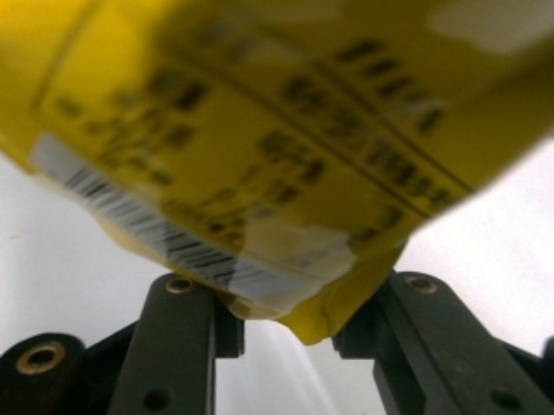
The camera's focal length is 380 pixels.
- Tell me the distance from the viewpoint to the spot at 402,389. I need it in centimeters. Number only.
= 6.9
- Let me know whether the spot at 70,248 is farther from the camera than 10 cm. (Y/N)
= Y
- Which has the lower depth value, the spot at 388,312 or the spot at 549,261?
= spot at 388,312
